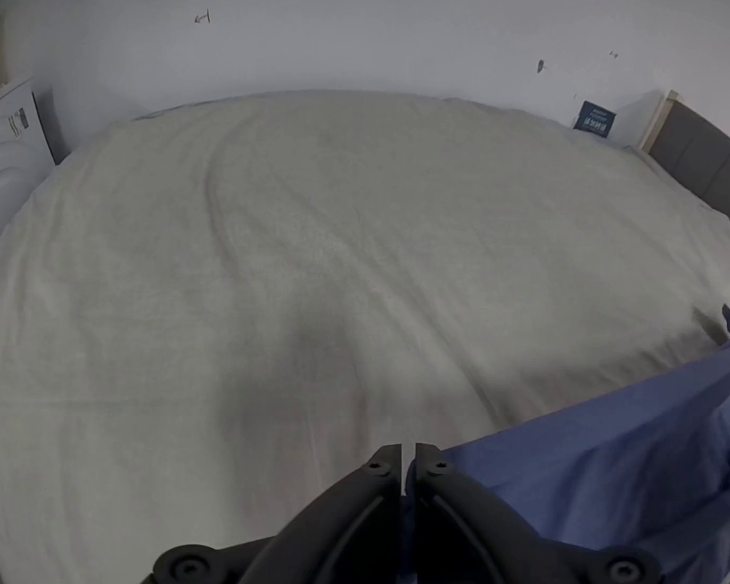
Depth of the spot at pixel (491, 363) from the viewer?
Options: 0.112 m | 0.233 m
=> 0.233 m
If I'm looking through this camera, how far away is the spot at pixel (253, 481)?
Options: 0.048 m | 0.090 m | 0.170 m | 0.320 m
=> 0.170 m
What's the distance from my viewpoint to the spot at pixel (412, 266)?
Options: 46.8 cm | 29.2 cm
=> 29.2 cm
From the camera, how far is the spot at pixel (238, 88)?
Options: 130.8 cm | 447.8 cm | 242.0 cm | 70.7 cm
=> 70.7 cm
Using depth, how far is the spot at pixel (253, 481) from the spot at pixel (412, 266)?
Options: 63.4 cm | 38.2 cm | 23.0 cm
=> 23.0 cm
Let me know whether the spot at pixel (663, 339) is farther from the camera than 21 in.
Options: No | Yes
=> No
